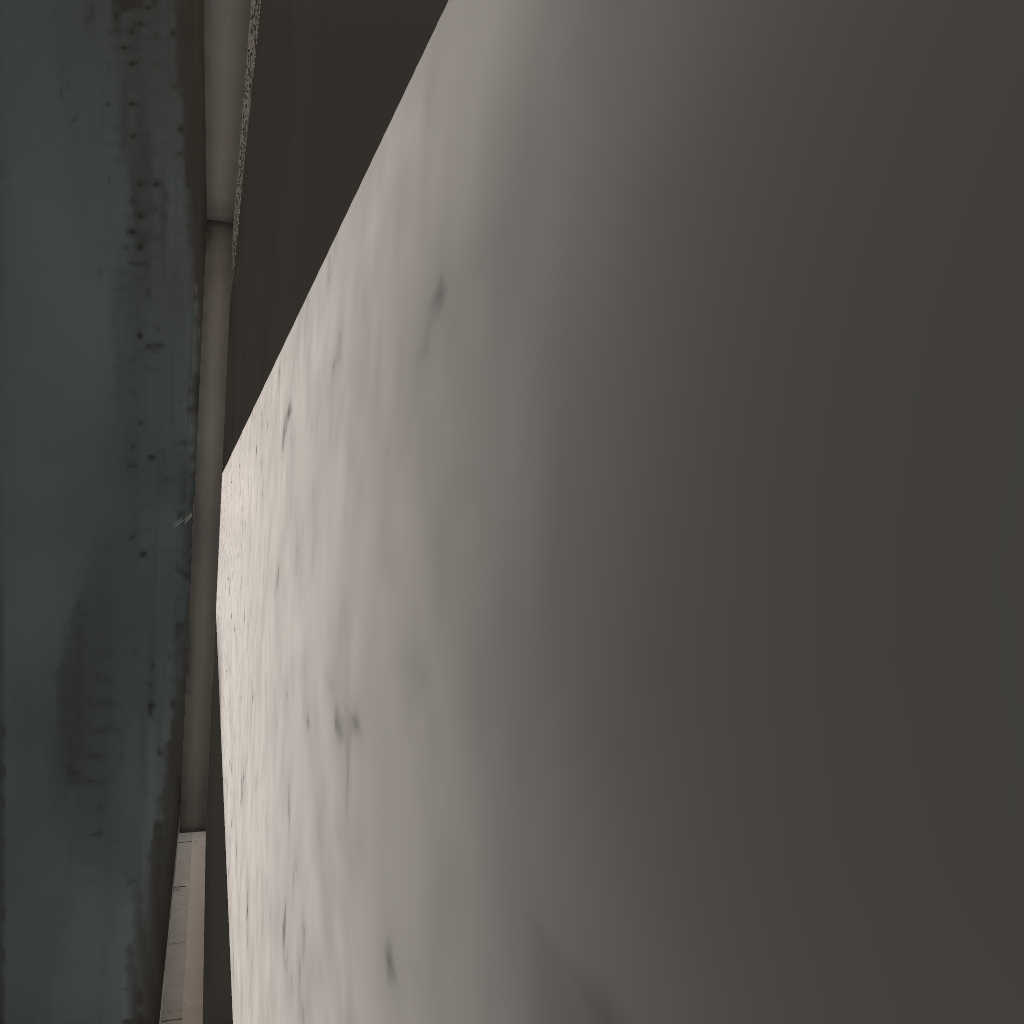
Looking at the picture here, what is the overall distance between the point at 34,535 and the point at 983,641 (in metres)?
0.353

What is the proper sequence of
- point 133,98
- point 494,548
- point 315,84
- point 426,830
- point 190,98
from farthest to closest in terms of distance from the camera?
1. point 190,98
2. point 133,98
3. point 315,84
4. point 426,830
5. point 494,548

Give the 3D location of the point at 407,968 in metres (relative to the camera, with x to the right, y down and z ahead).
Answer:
(-0.019, 0.082, 0.153)

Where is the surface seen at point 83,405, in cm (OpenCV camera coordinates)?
(-21.8, -5.4, 43.6)

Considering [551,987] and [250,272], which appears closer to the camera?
[551,987]

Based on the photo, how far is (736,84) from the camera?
0.216 feet

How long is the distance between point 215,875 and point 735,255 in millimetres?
1732

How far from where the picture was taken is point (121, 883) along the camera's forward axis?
79.6 cm

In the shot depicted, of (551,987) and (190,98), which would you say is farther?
(190,98)

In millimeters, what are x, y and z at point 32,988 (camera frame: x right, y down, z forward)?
(-206, 205, 368)

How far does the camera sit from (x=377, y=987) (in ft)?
0.580

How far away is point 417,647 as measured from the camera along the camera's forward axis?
15.6 cm

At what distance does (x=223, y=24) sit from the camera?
200.2 centimetres

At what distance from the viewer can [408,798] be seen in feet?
0.519

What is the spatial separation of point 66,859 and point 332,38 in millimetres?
417

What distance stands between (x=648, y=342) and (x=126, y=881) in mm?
953

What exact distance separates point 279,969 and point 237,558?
833 millimetres

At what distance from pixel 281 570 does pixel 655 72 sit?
1.328ft

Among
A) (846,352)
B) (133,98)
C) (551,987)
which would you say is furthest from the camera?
(133,98)

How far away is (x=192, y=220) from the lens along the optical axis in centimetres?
183.5

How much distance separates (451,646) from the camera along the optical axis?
135 millimetres

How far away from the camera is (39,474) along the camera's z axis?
1.092 feet

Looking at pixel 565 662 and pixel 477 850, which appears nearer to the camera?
pixel 565 662
